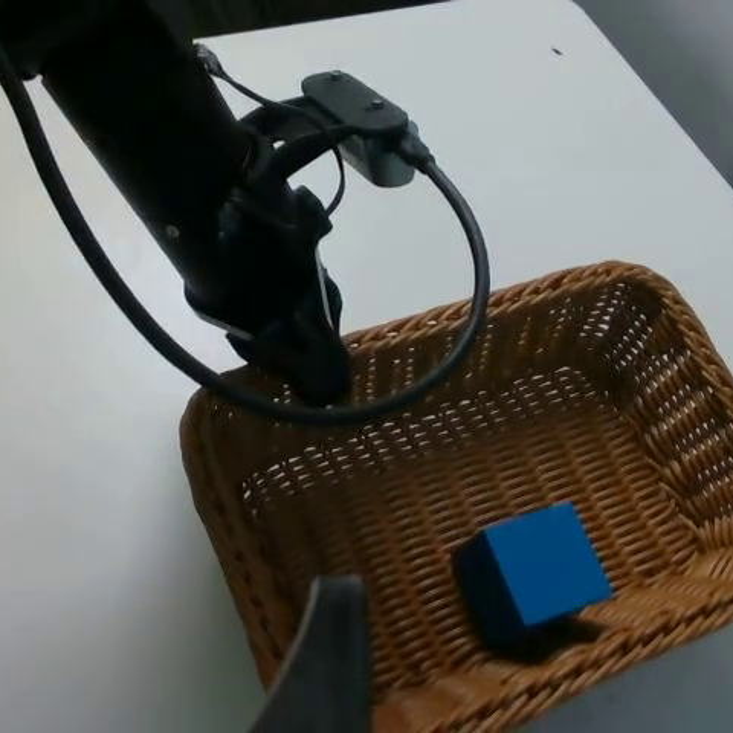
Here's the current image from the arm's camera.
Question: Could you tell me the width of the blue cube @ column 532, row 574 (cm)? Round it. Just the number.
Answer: 7

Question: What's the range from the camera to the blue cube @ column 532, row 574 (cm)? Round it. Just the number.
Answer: 44

